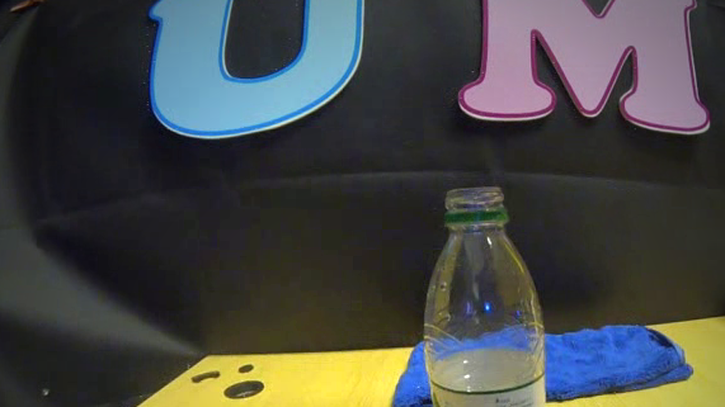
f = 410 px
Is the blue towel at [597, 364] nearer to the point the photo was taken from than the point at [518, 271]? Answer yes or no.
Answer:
no
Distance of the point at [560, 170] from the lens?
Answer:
0.448 metres
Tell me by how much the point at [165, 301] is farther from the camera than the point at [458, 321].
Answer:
0.381 metres
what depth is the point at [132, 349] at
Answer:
0.553 metres
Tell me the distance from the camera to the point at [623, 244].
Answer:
0.451 metres
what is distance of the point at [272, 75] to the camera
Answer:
0.458 metres
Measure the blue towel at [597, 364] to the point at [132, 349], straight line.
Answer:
0.664 metres
